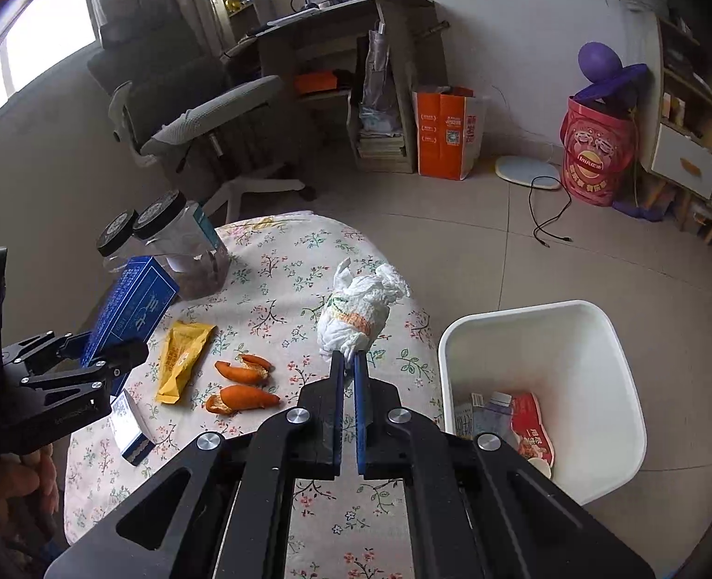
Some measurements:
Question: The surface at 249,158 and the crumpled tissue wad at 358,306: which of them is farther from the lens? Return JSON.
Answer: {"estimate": "surface at 249,158"}

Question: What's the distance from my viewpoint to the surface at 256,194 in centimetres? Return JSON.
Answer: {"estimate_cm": 109.7}

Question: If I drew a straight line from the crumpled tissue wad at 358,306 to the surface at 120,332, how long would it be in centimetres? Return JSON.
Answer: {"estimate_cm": 16.8}

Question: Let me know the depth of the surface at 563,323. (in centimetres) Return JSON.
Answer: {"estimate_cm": 27.6}

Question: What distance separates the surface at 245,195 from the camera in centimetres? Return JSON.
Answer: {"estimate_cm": 107.6}

